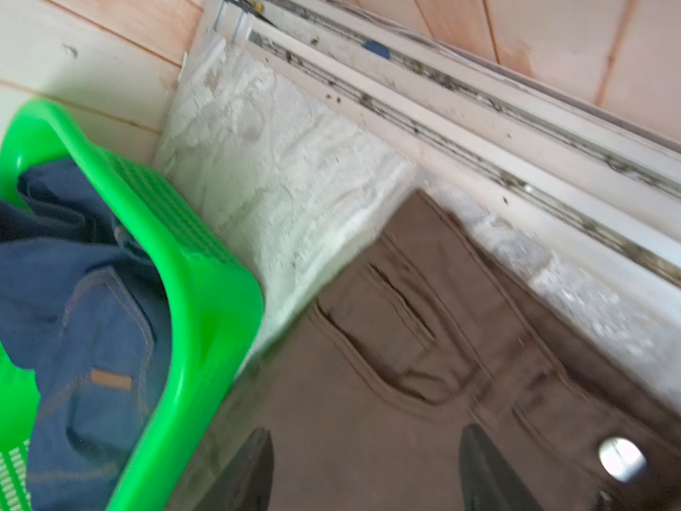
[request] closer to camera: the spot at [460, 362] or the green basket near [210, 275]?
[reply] The spot at [460, 362] is closer to the camera.
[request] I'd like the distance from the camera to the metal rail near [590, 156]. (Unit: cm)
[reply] I'd estimate 20.7 centimetres.
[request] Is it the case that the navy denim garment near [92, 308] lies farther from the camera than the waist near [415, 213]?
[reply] yes
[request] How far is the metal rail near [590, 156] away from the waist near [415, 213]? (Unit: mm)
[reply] ~117 millimetres
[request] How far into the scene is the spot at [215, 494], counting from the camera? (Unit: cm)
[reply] Roughly 7.3 centimetres from the viewpoint.
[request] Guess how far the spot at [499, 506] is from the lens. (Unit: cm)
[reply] Looks like 6.7 centimetres.
